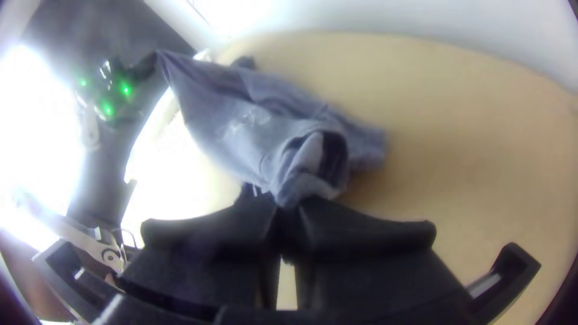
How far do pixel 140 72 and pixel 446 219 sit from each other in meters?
0.545

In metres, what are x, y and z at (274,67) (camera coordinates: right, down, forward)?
(-0.032, -0.145, 0.409)

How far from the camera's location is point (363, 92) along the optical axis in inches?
10.54

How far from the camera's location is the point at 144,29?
1.056m

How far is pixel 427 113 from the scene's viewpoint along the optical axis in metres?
0.205

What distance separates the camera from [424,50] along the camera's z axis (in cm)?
24.5

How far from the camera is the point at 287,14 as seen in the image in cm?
54.2

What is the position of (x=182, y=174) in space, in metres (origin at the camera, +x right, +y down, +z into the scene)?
(-0.230, 0.079, 0.399)

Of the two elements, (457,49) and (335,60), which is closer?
(457,49)

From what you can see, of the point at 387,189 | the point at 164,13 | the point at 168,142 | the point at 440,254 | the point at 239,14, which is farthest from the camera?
the point at 164,13

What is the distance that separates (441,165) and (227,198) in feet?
0.949

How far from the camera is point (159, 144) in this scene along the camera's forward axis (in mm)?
553

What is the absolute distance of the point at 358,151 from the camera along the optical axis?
0.213 meters

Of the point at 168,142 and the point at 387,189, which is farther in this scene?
the point at 168,142

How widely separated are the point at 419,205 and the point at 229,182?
0.267 m

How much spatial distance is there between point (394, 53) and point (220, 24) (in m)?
0.829

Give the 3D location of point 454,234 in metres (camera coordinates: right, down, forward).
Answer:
(0.156, 0.091, 0.133)

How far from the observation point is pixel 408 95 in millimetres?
229

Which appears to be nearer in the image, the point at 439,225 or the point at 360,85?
the point at 439,225

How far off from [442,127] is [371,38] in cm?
20.5

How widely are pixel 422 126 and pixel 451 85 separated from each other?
8.0 centimetres

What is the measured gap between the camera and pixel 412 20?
0.327 metres

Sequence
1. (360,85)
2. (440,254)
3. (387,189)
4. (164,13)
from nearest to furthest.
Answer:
(440,254)
(387,189)
(360,85)
(164,13)
